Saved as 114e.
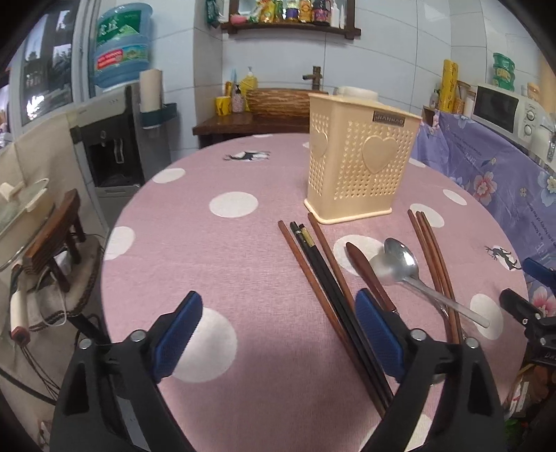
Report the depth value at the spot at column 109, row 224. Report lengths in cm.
Its depth is about 84 centimeters.

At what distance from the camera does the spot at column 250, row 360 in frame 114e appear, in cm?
Somewhere near 14 centimeters.

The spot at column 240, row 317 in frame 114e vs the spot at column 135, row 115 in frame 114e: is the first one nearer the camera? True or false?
true

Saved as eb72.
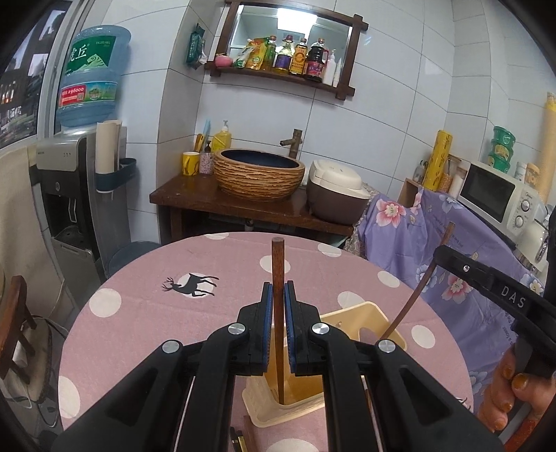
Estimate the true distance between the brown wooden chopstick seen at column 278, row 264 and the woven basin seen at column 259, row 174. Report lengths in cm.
My estimate is 64 centimeters.

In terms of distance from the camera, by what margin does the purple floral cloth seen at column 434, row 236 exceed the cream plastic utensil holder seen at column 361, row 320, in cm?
I'd say 64 centimeters.

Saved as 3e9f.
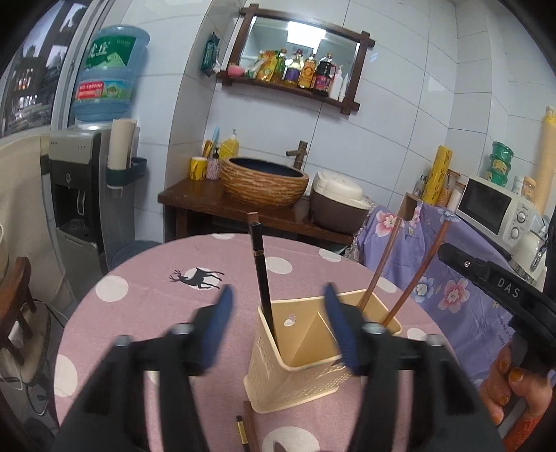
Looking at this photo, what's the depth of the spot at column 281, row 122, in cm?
It's roughly 104 centimeters from the lens.

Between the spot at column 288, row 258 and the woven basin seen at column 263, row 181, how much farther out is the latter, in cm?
Just about 19 centimeters.

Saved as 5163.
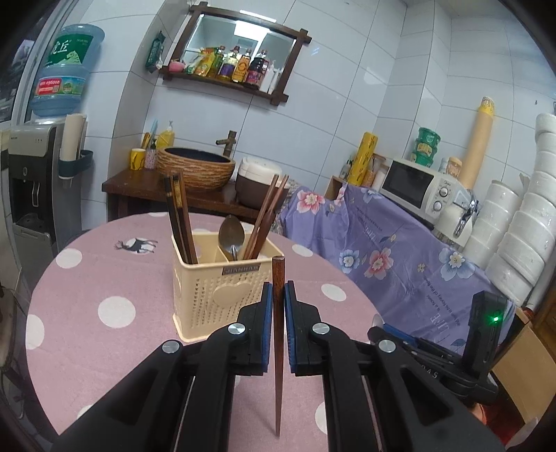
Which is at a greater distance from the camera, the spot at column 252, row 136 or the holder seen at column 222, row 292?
Farther: the spot at column 252, row 136

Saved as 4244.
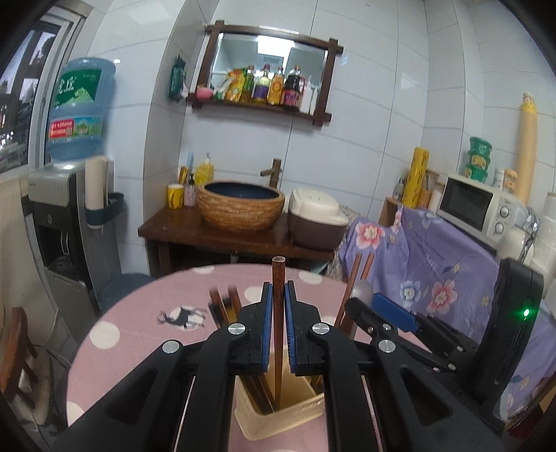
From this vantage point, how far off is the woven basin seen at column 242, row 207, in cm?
It's roughly 76 centimeters from the lens.

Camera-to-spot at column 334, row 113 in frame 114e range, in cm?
18 centimeters.

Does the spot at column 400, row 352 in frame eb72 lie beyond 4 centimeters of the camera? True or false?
true

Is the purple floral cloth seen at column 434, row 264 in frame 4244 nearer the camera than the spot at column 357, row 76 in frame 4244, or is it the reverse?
That would be the purple floral cloth seen at column 434, row 264 in frame 4244.

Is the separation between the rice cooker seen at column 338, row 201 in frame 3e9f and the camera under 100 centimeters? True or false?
true

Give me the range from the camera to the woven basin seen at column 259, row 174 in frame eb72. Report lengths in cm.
About 71 centimeters from the camera.

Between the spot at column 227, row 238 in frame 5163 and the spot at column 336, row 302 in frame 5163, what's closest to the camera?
Pretty sure it's the spot at column 227, row 238 in frame 5163.

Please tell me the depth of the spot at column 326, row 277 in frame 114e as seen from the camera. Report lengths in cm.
20 centimeters, roughly.

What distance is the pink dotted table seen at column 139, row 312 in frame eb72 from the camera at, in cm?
29 centimeters, roughly.

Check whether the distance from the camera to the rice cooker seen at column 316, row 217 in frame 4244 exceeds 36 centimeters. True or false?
true

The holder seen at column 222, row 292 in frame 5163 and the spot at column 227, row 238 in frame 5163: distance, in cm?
~8 centimeters

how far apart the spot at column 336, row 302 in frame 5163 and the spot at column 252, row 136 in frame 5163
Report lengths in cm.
The distance is about 106 centimeters.

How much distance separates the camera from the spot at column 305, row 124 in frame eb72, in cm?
It's roughly 102 centimeters from the lens.

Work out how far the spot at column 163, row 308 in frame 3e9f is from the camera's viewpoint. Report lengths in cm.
It's 31 centimeters away.

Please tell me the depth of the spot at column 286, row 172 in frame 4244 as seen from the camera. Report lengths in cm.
115 centimeters, roughly.

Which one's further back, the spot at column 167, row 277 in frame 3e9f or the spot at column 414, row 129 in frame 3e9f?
The spot at column 414, row 129 in frame 3e9f, it's more distant.

